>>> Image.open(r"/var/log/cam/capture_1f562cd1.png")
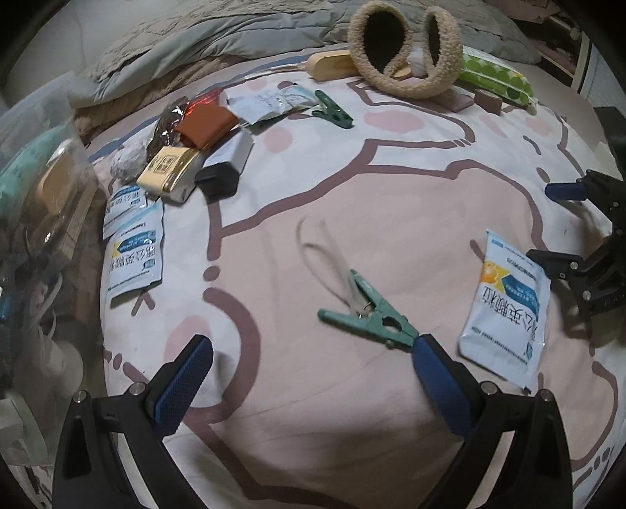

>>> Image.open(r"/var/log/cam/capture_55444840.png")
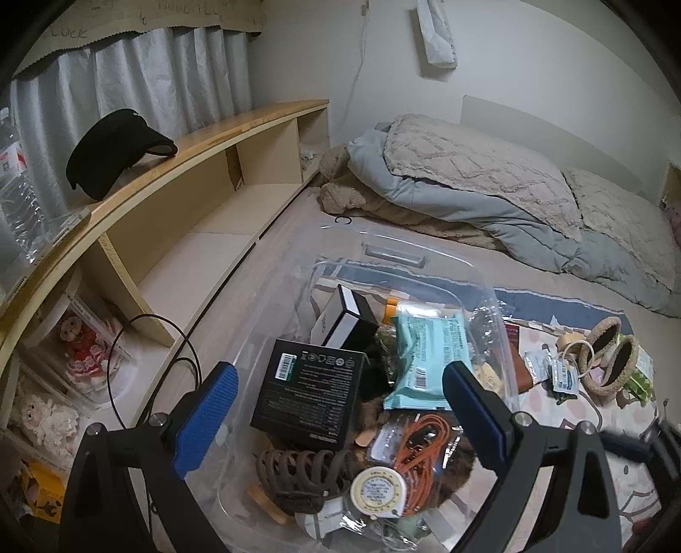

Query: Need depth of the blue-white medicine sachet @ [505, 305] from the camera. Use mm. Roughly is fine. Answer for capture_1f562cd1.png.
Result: ~112 mm
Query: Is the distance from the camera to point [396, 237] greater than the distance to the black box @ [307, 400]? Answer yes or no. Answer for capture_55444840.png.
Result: yes
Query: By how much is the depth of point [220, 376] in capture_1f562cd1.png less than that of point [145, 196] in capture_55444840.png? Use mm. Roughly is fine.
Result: 178 mm
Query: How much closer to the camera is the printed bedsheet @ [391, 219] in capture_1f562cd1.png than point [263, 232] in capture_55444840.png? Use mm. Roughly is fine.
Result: 591 mm
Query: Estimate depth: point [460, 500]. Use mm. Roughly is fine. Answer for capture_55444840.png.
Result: ~258 mm
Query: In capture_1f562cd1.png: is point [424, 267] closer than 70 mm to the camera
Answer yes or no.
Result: no
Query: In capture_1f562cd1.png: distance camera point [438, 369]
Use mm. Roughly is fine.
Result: ~82 mm
